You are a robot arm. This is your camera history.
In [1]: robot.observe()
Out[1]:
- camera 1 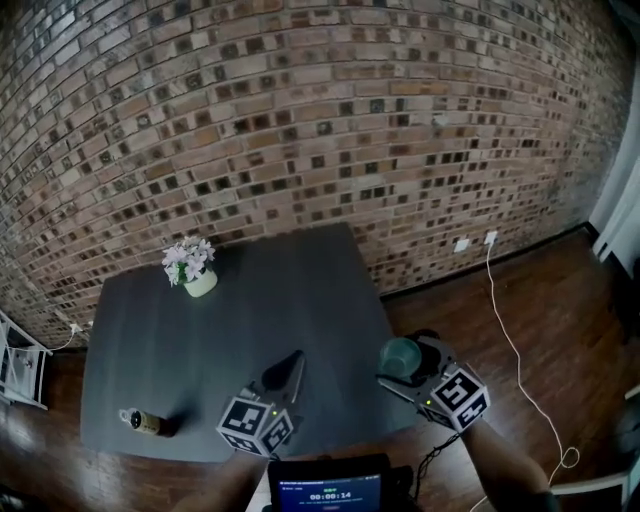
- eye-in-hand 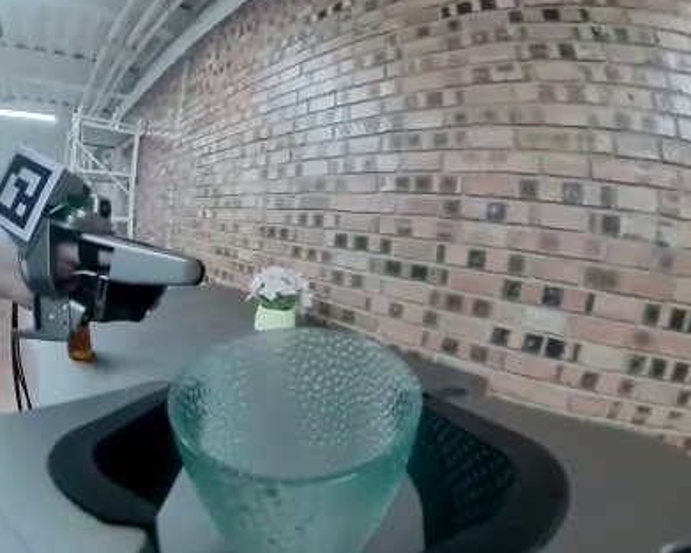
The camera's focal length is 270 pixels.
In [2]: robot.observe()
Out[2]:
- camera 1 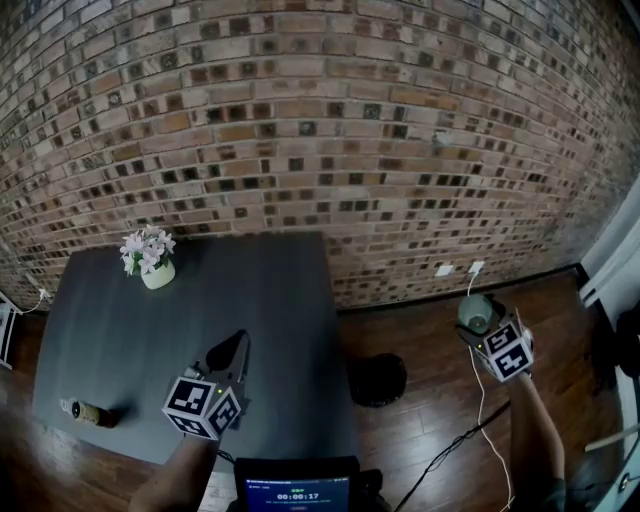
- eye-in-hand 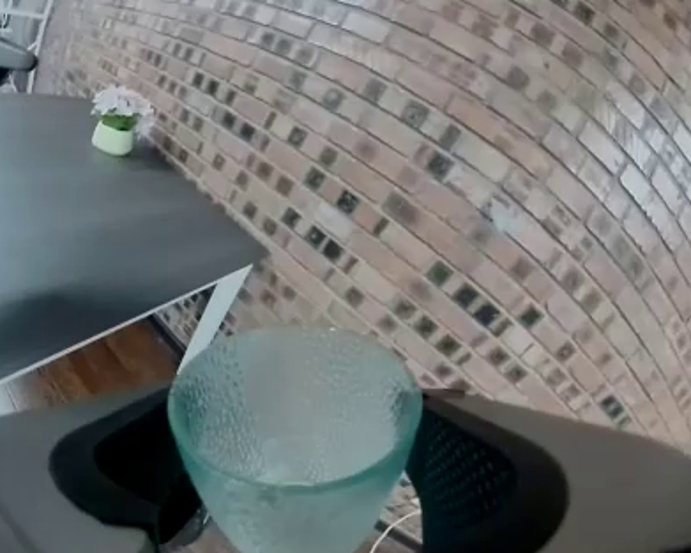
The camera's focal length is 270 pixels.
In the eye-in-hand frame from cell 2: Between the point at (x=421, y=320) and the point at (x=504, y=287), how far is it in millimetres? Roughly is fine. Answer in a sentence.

I get 200 mm.

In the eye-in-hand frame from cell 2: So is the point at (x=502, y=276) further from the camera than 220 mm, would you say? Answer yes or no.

Yes.

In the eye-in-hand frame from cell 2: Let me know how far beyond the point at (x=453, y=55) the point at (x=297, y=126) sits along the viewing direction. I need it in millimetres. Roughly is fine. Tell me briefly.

Estimated 139 mm.

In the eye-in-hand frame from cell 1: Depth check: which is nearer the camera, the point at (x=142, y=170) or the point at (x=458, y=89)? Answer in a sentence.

It looks like the point at (x=458, y=89) is nearer.

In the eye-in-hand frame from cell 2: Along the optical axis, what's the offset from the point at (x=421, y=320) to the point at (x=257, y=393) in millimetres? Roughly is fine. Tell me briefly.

Estimated -550 mm.

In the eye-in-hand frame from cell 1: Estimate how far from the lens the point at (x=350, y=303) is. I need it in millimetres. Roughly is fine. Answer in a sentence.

Its depth is about 863 mm.

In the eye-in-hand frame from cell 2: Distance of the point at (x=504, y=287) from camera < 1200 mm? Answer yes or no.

Yes.

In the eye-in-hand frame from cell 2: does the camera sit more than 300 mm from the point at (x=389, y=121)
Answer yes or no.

Yes.

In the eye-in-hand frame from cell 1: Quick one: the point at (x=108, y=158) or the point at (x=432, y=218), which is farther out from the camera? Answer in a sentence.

The point at (x=108, y=158) is farther.

